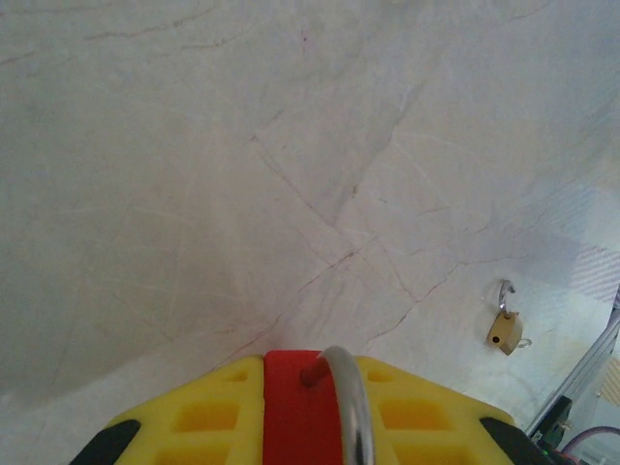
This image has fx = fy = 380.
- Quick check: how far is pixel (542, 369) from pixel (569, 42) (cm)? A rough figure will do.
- 29 cm.
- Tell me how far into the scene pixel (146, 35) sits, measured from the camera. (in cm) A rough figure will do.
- 8 cm.
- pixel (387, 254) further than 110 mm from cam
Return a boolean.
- True
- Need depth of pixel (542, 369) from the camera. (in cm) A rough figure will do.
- 36 cm.
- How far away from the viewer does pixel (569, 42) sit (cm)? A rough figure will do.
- 20 cm.
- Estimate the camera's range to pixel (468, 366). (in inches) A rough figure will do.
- 9 in.
